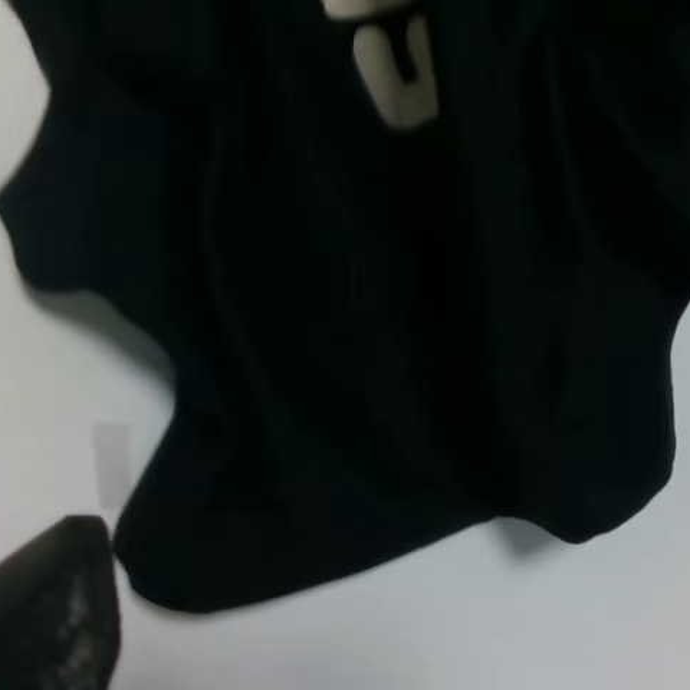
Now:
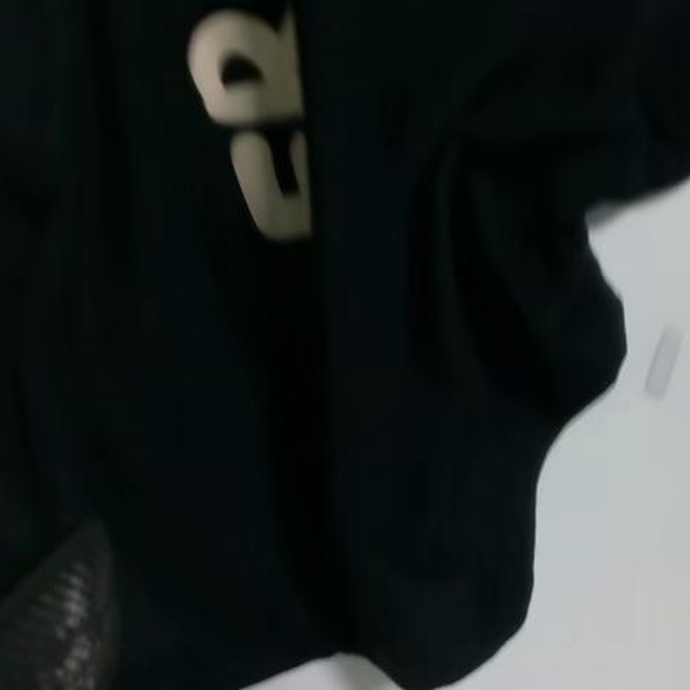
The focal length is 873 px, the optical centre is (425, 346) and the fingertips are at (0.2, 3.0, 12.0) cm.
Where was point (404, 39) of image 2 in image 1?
out of view
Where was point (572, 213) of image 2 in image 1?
[688, 69]
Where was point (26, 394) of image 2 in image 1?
[205, 289]
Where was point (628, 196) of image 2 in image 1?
out of view
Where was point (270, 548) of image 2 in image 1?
[425, 422]
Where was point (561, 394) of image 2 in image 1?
[689, 256]
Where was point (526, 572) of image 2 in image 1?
[667, 432]
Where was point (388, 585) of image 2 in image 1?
[538, 447]
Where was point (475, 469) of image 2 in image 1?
[608, 335]
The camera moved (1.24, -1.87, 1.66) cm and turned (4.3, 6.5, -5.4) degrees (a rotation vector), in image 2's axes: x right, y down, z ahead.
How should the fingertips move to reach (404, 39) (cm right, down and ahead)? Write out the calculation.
In image 1: out of view, so can't triangulate
Estimated depth ≈ 27.3 cm
Right of the camera = (x − centre x) × depth ÷ focal length = (404 − 425) × 27.3 ÷ 873 = -0.7 cm
Down from the camera = (y − centre y) × depth ÷ focal length = (39 − 346) × 27.3 ÷ 873 = -9.6 cm
From the fingertips = (right, down, depth) − fingertips = (-0.7, -9.6, 27.3) − (0.2, 3.0, 12.0) = (-0.9, -12.6, 15.3) cm
Between the fingers? no
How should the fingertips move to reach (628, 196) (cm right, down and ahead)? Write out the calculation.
In image 1: out of view, so can't triangulate
Estimated depth ≈ 33.7 cm
Right of the camera = (x − centre x) × depth ÷ focal length = (628 − 425) × 33.7 ÷ 873 = 7.8 cm
Down from the camera = (y − centre y) × depth ÷ focal length = (196 − 346) × 33.7 ÷ 873 = -5.8 cm
From the fingertips = (right, down, depth) − fingertips = (7.8, -5.8, 33.7) − (0.2, 3.0, 12.0) = (7.6, -8.8, 21.7) cm
Between the fingers? no
